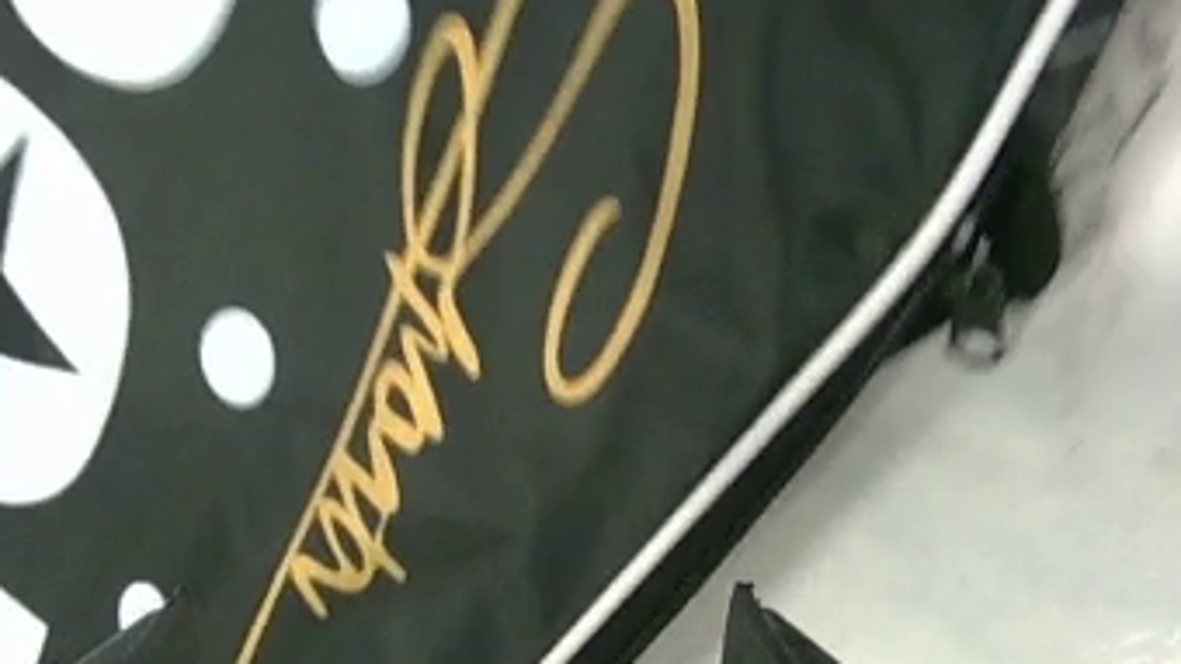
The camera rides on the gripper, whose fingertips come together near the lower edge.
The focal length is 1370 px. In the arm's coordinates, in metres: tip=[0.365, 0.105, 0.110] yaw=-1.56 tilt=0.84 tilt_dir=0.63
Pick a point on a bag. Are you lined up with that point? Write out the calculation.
Bag: pixel (456, 67)
Spot straight below the gripper: (754, 496)
Error right in the picture ≈ -0.053 m
Error up in the picture ≈ 0.068 m
Picture right, in the arm's axes = (cos(yaw), sin(yaw)) = (cos(-1.56), sin(-1.56)) = (0.011, -1.000)
Picture up, in the arm's axes = (-sin(yaw), cos(yaw)) = (1.000, 0.011)
Move = error right × picture right + error up × picture up = -0.053 × (0.011, -1.000) + 0.068 × (1.000, 0.011) = (0.067, 0.054) m
New position = tip + move = (0.365, 0.105) + (0.067, 0.054) = (0.432, 0.159) m
Length of the move = √(0.067² + 0.054²) = 0.086 m
Lined up (within 0.02 m)? 0.086 ≥ 0.02, so no
